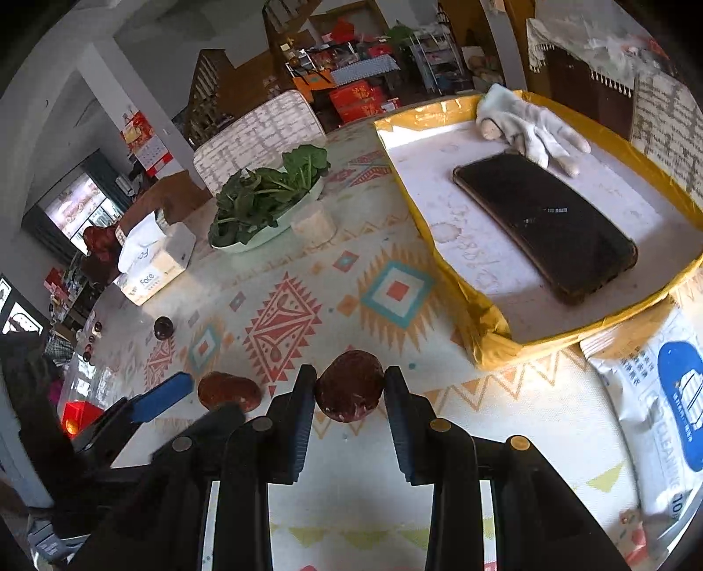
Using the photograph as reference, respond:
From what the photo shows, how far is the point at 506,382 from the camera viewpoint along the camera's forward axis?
0.110 m

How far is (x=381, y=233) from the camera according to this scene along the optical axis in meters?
0.210

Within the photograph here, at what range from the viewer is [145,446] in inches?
7.14

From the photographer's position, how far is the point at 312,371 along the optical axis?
114 millimetres

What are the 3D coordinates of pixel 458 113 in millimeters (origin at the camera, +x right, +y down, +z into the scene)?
(139, -239, 256)

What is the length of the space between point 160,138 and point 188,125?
0.820m

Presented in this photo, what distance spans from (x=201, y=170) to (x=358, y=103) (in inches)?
57.46

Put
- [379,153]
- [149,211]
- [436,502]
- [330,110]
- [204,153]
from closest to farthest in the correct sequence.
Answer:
[436,502] → [379,153] → [204,153] → [149,211] → [330,110]

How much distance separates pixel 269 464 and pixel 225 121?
3.891m

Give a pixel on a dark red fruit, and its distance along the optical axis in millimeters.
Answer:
[350,387], 105 millimeters

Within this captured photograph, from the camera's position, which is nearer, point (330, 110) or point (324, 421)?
point (324, 421)

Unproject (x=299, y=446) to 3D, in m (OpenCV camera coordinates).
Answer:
(-0.015, 0.046, 0.076)

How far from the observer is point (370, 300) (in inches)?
6.88

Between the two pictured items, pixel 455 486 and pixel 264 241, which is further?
pixel 264 241

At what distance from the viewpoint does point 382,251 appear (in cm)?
19.8

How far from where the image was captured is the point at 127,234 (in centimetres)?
76.1

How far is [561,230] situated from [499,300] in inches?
2.59

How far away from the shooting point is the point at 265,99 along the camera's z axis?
2564 mm
